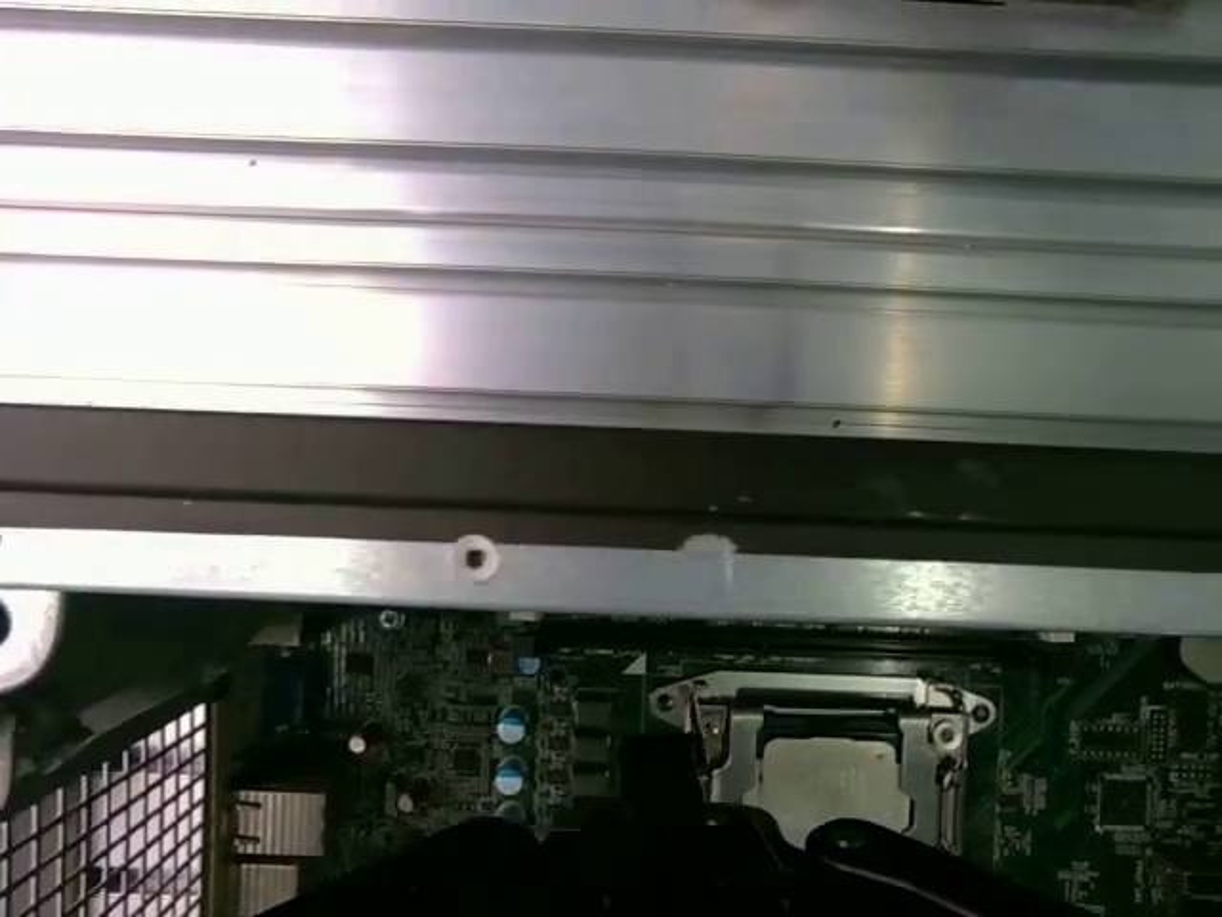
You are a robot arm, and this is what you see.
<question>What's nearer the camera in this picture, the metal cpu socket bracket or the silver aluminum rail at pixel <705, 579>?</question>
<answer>The nearer one is the silver aluminum rail.</answer>
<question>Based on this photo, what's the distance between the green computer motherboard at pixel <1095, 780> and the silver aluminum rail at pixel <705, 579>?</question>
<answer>About 22.2 centimeters, straight-line.</answer>
